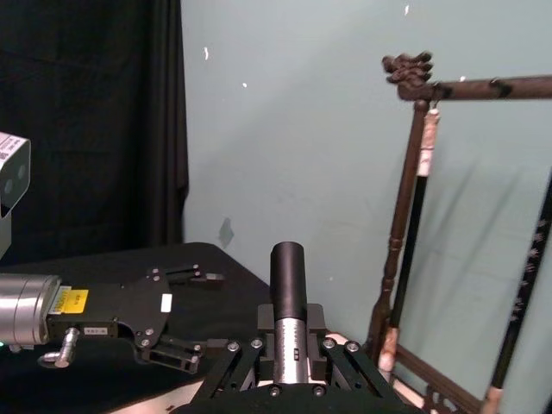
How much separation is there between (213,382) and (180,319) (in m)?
0.414

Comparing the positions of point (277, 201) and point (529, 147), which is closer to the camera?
point (529, 147)

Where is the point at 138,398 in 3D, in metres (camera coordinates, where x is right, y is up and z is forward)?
(-0.144, -0.204, 0.357)

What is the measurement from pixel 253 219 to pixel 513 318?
499 mm

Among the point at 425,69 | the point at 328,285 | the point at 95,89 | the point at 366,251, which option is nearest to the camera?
the point at 425,69

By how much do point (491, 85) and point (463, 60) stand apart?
0.149m

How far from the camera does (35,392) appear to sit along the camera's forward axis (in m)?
0.354

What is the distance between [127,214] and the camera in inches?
34.72

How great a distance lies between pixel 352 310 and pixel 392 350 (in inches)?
7.56

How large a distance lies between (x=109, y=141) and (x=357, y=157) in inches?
24.82

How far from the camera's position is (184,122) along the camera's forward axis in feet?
2.826

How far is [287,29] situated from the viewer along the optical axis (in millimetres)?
545

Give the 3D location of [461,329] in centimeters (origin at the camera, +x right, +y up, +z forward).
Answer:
(20.1, -13.1, 36.1)

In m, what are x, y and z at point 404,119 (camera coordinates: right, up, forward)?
(0.154, 0.104, 0.400)

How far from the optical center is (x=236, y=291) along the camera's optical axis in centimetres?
60.4

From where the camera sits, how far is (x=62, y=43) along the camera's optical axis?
0.714m

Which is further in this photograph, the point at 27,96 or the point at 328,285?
the point at 27,96

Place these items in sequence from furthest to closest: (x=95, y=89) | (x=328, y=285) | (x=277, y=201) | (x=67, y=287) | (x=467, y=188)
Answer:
(x=95, y=89), (x=277, y=201), (x=328, y=285), (x=467, y=188), (x=67, y=287)

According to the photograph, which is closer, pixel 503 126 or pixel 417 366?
pixel 417 366

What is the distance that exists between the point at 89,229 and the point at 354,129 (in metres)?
0.691

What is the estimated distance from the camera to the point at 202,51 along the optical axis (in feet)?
2.556

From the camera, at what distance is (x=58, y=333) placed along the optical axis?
27.3 cm

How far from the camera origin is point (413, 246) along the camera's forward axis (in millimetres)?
272
